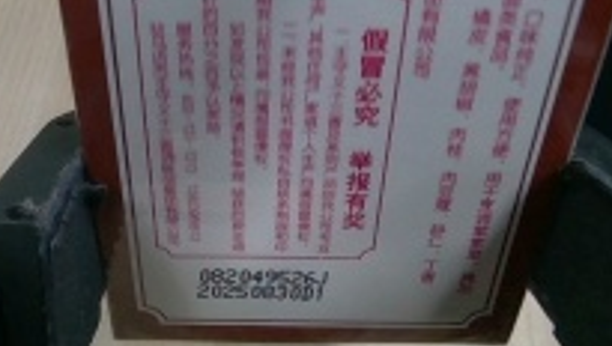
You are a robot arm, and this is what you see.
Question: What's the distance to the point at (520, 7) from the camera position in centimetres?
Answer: 6.9 cm

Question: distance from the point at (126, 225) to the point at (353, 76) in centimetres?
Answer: 3.5 cm

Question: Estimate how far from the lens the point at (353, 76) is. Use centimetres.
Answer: 7.3 cm

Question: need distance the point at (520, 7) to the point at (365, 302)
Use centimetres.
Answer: 4.4 cm

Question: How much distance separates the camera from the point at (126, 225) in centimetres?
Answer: 8.3 cm

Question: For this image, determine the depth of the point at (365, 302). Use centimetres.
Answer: 9.2 cm

